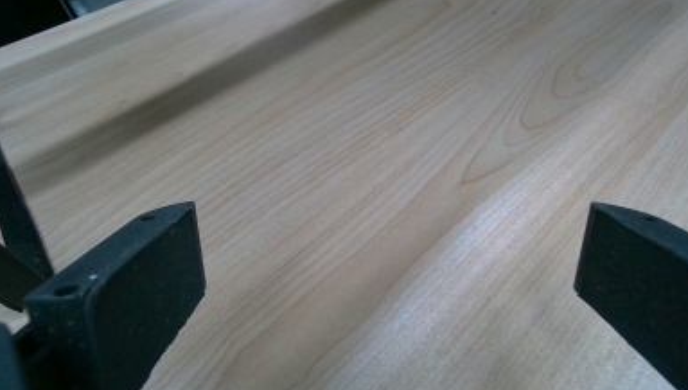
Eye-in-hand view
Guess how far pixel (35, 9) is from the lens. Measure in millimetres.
1546 mm.
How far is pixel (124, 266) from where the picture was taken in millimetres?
69 mm.
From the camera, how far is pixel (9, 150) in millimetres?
243 mm.
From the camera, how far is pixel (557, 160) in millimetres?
161 mm.
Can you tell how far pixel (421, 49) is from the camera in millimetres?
245 mm.
